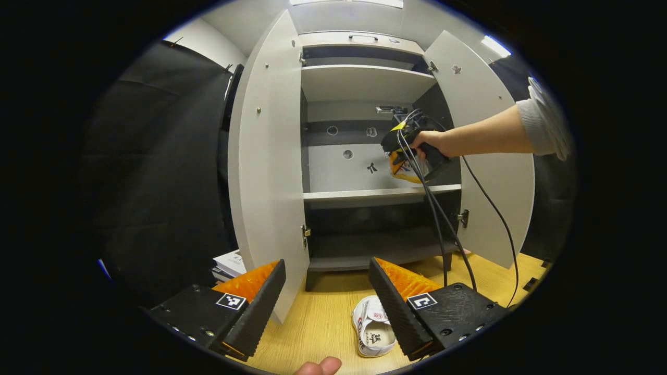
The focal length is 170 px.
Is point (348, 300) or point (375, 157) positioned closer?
point (348, 300)

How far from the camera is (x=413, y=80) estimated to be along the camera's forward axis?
1.315ft

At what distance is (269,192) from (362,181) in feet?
1.559

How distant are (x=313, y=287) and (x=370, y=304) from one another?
7.98 inches

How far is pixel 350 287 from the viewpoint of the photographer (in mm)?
410

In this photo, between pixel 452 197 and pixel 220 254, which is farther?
pixel 220 254

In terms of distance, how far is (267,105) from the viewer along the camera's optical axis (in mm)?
190

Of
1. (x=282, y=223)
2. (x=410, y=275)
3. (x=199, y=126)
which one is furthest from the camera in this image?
(x=199, y=126)

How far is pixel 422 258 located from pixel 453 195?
0.751 feet

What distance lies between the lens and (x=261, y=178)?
18.6 cm

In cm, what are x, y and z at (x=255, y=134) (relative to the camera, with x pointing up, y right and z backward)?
(7.3, -8.8, -16.6)

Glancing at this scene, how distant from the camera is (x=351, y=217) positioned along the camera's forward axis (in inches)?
24.21

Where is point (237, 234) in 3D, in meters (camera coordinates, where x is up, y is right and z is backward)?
(-0.051, -0.096, -0.145)

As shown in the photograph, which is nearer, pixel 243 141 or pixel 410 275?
pixel 410 275

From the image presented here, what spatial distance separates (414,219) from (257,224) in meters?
0.615

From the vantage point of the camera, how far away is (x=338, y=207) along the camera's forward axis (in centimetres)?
61.2

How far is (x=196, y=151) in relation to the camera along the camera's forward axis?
0.553 metres

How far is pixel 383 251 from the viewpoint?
419 mm

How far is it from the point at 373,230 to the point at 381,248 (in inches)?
6.42

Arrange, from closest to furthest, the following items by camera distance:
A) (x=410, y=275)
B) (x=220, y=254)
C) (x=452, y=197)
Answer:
(x=410, y=275) < (x=452, y=197) < (x=220, y=254)

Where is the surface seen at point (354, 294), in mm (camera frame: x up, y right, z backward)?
(-328, 63, -377)

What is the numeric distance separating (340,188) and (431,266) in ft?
1.575

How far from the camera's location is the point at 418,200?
60.5 centimetres
